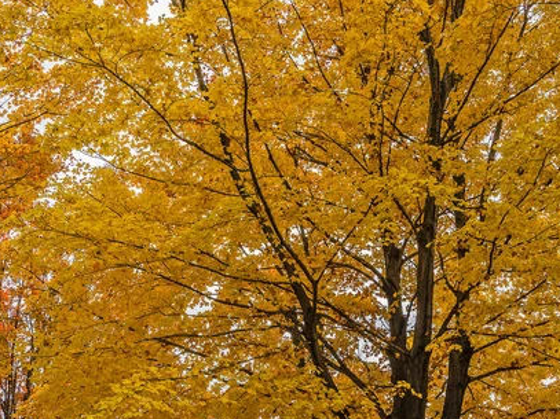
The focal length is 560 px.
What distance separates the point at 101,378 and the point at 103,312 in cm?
94

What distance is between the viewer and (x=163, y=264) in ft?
17.3

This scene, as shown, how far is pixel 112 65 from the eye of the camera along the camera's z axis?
13.0 ft

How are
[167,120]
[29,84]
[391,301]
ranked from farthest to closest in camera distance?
[391,301]
[29,84]
[167,120]

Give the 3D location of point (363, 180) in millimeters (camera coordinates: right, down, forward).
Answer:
(720, -247, 4783)

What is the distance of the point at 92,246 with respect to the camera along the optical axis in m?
4.73

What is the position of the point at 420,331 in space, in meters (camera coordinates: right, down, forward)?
(1.42, 1.24, 5.66)

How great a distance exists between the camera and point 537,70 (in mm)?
5375

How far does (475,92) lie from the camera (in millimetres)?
5489

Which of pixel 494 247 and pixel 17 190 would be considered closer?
pixel 494 247

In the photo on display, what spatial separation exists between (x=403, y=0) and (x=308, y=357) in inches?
149

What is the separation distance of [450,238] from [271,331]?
9.48 ft

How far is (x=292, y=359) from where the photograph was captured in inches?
223

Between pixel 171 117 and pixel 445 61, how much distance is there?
252 centimetres

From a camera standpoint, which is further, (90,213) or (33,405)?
(33,405)

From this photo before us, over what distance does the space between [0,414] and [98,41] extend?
757 cm

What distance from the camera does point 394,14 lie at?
191 inches

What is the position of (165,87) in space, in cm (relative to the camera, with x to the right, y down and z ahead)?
(-87, -94, 434)

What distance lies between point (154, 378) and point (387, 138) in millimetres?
3236

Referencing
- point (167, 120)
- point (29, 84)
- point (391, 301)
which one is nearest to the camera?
point (167, 120)

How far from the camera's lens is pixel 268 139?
4484 mm

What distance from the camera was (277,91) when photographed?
507 cm
